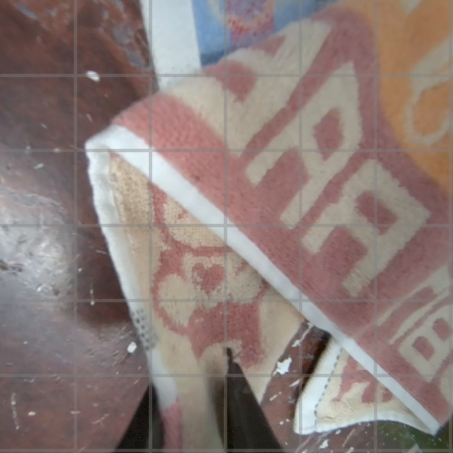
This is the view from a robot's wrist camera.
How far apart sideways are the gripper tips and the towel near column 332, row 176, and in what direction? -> 5 cm right
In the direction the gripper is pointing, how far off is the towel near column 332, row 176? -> 3 cm
